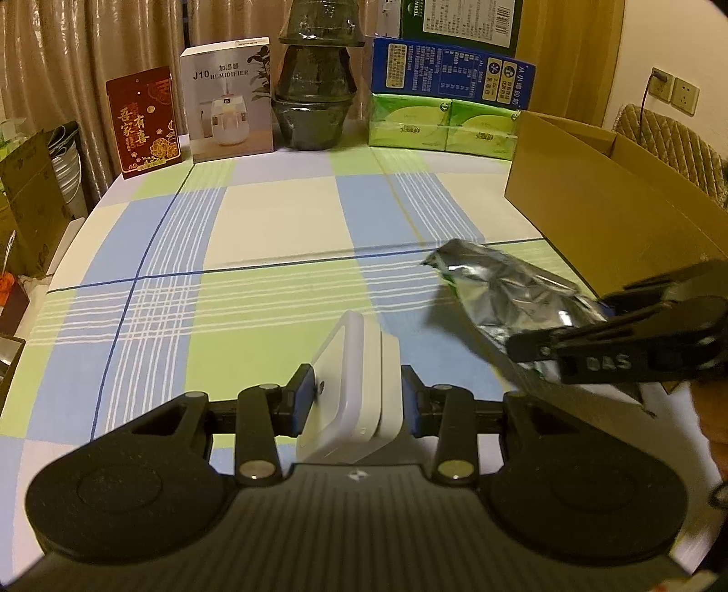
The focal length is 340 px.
What's the depth to the checked tablecloth located at x=273, y=219? The estimated depth of the checked tablecloth located at x=273, y=219 from the camera is 34.9 cm.
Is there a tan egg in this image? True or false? false
What distance separates the white plastic box located at x=353, y=387 from the camera? The range from the camera to the white plastic box located at x=353, y=387 is 11.8 cm.
Check whether the distance from the camera to the red card box located at x=144, y=121 exceeds 90 cm. True or false? false
Give a pixel on a humidifier box, and its distance along the optical axis in cm. x=230, y=98, 40.6 cm
hey which is further back, point x=291, y=354 or point x=568, y=67 Checking point x=291, y=354 against point x=568, y=67, the farther from the camera turns out to be point x=568, y=67.
